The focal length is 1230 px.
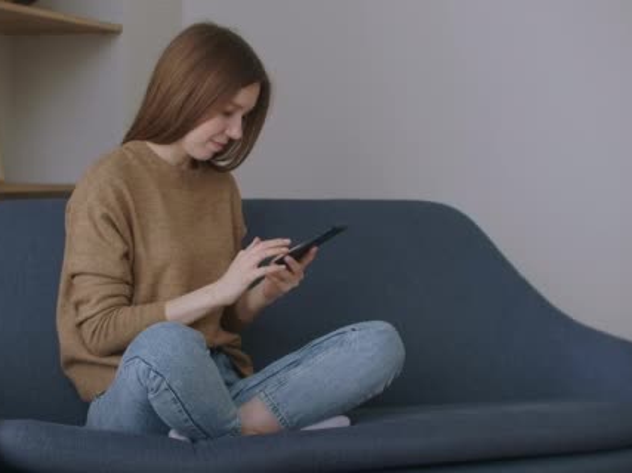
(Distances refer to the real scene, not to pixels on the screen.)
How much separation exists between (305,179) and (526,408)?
159 cm

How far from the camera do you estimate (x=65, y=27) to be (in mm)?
3206

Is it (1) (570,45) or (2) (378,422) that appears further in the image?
(1) (570,45)

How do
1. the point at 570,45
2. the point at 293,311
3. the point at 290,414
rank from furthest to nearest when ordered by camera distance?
the point at 570,45 > the point at 293,311 > the point at 290,414

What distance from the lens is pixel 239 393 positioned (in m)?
2.12

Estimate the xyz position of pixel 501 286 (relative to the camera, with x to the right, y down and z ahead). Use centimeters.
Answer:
(41, 11, 272)

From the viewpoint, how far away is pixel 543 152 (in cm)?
340

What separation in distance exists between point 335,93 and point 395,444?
183cm

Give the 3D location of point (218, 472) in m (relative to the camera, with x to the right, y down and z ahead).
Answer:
(-0.14, 0.34, 1.77)

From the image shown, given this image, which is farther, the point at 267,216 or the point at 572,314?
the point at 572,314

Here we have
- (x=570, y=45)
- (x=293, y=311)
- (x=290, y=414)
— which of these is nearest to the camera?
(x=290, y=414)

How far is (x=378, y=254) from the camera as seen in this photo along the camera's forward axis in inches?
106

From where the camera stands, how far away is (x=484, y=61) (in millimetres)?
3437

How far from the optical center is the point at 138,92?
342 centimetres

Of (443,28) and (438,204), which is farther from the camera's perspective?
(443,28)

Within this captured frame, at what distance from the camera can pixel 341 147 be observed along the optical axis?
3.60m

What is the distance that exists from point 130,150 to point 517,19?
1.56m

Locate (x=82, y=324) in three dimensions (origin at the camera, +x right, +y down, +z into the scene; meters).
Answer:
(-0.40, 0.15, 2.07)

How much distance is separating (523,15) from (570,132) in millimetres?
347

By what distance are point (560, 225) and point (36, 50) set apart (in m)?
1.54

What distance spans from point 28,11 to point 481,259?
4.07 feet

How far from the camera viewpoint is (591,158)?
11.0ft

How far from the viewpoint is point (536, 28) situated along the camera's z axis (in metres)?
3.38
